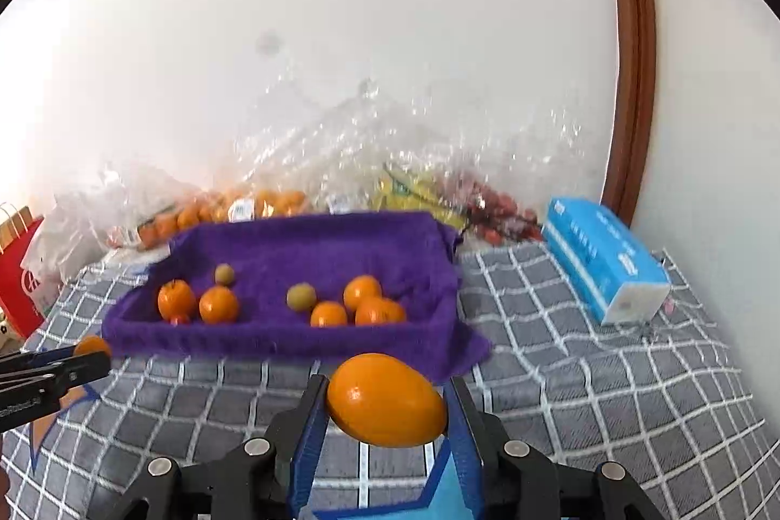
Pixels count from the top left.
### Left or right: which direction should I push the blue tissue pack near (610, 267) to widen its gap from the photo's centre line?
Right

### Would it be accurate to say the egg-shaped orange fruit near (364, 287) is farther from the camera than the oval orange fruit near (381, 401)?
Yes

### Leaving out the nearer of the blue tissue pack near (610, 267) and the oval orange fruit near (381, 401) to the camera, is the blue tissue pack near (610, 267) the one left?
Yes

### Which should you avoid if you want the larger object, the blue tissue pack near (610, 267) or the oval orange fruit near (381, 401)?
The oval orange fruit

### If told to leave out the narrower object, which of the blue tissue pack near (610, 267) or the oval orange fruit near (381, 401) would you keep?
The blue tissue pack

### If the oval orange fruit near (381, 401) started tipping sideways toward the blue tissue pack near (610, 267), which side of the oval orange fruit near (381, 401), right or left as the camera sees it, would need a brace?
Right

